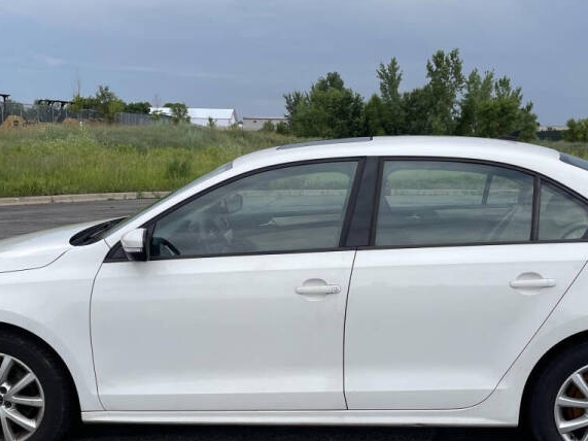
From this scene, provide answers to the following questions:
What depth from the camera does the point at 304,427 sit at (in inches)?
172

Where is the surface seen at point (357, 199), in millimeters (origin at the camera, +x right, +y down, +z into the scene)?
(304, -99, 3756)

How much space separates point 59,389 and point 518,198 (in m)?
2.37

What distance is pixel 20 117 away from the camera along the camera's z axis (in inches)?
1667

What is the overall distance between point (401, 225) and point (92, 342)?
1558mm

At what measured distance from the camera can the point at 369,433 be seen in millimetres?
4243

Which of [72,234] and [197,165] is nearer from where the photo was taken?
[72,234]

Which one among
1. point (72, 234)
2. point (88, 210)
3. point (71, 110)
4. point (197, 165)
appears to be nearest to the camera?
point (72, 234)

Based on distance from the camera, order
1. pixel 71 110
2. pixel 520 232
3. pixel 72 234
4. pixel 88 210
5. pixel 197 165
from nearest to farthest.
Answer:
1. pixel 520 232
2. pixel 72 234
3. pixel 88 210
4. pixel 197 165
5. pixel 71 110

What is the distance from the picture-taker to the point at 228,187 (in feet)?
12.7

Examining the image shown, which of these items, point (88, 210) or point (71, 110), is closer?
point (88, 210)

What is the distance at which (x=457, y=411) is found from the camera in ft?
11.8

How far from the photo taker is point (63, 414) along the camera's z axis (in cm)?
385

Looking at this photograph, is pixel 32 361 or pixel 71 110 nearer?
pixel 32 361

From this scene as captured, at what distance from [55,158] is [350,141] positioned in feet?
73.4

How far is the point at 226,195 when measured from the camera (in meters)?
3.87

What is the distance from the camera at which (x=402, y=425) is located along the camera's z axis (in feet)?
11.9

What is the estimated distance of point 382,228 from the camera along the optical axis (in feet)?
12.1

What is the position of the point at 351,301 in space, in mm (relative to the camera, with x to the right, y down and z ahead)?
(261, 365, 3551)

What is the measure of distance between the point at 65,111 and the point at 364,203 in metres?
49.9

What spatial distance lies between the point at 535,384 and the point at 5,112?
4257 centimetres

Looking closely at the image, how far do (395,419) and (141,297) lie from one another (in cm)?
132

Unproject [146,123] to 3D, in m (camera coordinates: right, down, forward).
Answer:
(-7.84, -5.17, 43.28)
